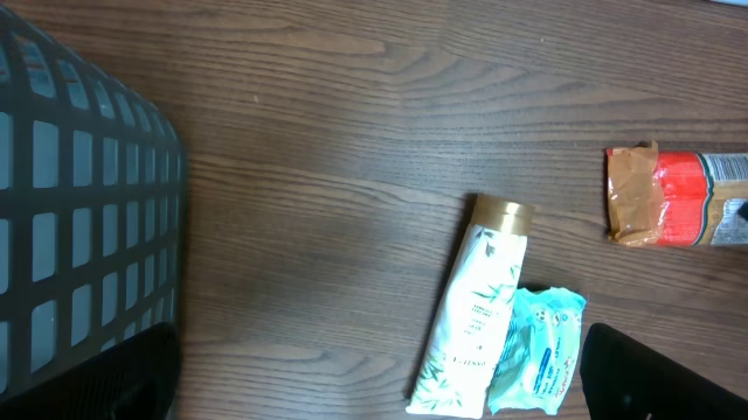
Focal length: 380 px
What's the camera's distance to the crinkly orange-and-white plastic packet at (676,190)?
33.0 cm

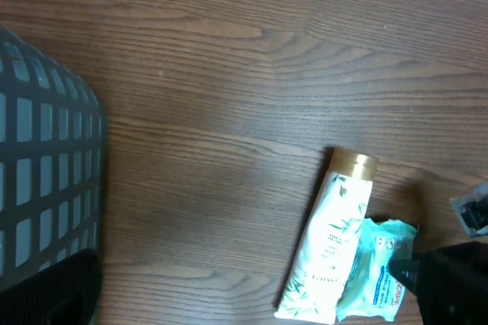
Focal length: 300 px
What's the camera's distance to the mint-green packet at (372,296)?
33.1 cm

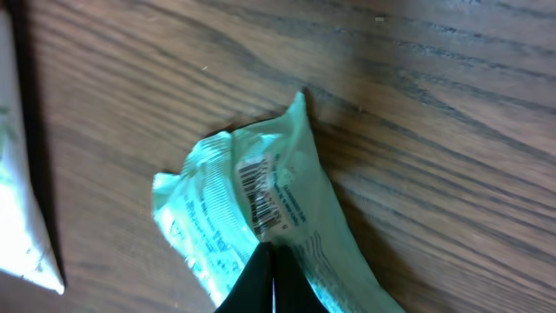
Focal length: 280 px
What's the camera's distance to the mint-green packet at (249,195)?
9.2 cm

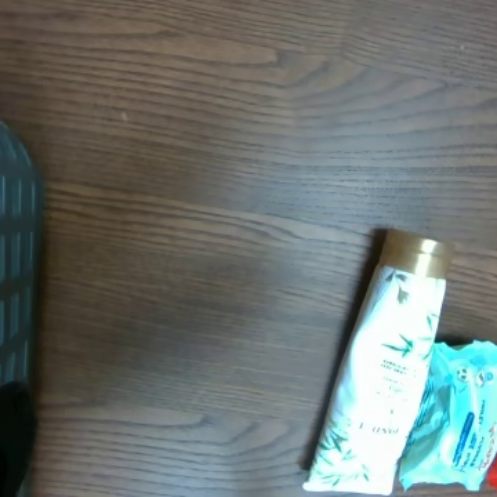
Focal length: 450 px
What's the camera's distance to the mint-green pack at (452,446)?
33.2 cm

